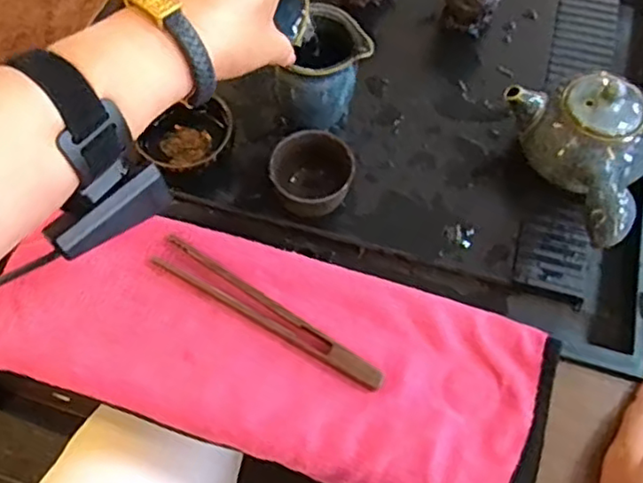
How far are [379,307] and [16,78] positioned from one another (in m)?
0.265

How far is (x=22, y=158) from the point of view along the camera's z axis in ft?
0.882

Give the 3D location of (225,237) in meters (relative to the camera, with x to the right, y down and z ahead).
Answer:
(-0.069, -0.003, 0.455)

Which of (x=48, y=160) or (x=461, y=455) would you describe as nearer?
(x=48, y=160)

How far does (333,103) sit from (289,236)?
10.8cm

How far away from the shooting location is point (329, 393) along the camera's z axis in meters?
0.415

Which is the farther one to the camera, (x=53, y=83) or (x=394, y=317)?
(x=394, y=317)

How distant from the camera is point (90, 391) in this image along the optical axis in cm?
41.8

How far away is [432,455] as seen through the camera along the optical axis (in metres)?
0.402

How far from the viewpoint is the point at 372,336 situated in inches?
17.00

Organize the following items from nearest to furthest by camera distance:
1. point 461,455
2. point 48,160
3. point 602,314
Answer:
point 48,160 → point 461,455 → point 602,314

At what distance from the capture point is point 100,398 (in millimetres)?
419

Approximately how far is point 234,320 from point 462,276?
173 millimetres

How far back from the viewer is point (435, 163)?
0.518 m

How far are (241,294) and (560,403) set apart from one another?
21.7 centimetres

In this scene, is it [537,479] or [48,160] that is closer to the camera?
[48,160]

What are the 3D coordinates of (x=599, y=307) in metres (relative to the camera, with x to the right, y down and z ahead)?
(0.200, 0.048, 0.482)

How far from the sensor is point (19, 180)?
266mm

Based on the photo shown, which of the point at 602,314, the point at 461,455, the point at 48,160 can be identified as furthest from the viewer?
the point at 602,314

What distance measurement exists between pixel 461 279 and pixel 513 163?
0.344ft

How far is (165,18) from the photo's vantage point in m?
0.322

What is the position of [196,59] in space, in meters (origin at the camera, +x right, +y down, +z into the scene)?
(-0.065, -0.095, 0.329)

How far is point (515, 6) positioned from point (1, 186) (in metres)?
0.494
